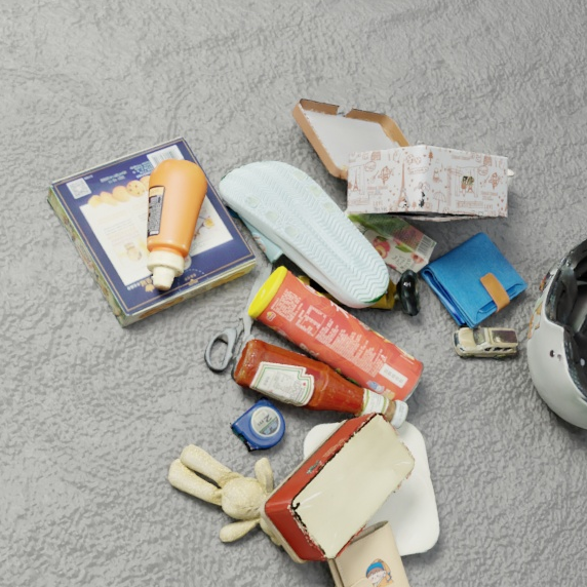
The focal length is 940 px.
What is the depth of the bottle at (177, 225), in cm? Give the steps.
Edge pixels: (178, 158), (168, 290)
Physical span ≈ 14.9 cm
Apparent span = √((178 − 168)² + (290 − 158)²) = 132 px
Depth = focal length × physical span ÷ apparent span = 940 × 14.9 ÷ 132 = 106.1 cm
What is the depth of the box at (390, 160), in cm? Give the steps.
Edge pixels: (303, 133), (513, 174)
Physical span ≈ 27.1 cm
Apparent span = √((513 − 303)² + (174 − 133)²) = 214 px
Depth = focal length × physical span ÷ apparent span = 940 × 27.1 ÷ 214 = 119.0 cm
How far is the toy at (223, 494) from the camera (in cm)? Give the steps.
Edge pixels: (167, 478), (274, 479)
Physical span ≈ 11.8 cm
Apparent span = √((274 − 167)² + (479 − 478)²) = 107 px
Depth = focal length × physical span ÷ apparent span = 940 × 11.8 ÷ 107 = 103.7 cm
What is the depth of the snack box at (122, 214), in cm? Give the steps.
Edge pixels: (111, 161), (192, 297)
Physical span ≈ 18.6 cm
Apparent span = √((192 − 111)² + (297 − 161)²) = 158 px
Depth = focal length × physical span ÷ apparent span = 940 × 18.6 ÷ 158 = 110.7 cm
